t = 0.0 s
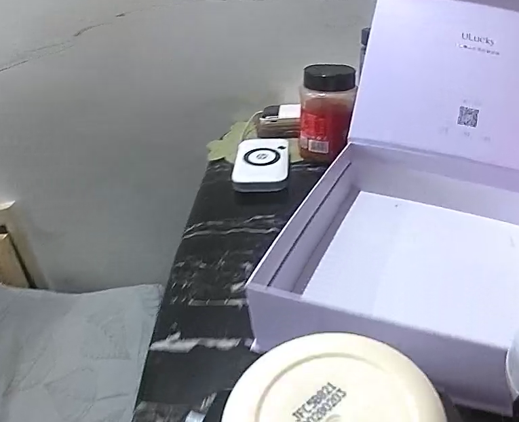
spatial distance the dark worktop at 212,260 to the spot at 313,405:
282 millimetres
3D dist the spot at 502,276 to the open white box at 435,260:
60 millimetres
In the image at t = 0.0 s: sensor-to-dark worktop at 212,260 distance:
360 millimetres
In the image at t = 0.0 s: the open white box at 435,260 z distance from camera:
325 millimetres
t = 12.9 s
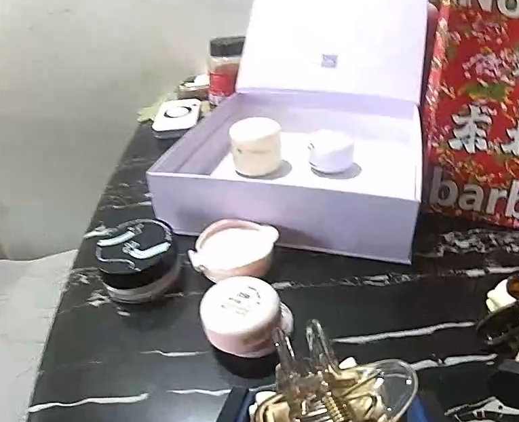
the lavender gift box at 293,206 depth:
318 millimetres
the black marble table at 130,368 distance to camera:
252 millimetres
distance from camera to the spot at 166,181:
341 millimetres
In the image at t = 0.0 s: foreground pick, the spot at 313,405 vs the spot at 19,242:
the spot at 313,405
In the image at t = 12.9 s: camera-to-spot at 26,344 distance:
627 millimetres
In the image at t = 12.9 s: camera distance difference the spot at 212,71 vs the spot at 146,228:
250 millimetres
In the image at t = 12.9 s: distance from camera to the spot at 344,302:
285 millimetres
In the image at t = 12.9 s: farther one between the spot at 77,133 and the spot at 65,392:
the spot at 77,133
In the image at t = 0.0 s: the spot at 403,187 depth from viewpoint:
398 millimetres
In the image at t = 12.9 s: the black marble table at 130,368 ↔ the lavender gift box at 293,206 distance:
167 millimetres
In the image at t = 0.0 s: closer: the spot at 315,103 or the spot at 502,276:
the spot at 502,276
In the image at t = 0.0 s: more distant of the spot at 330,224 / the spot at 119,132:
the spot at 119,132
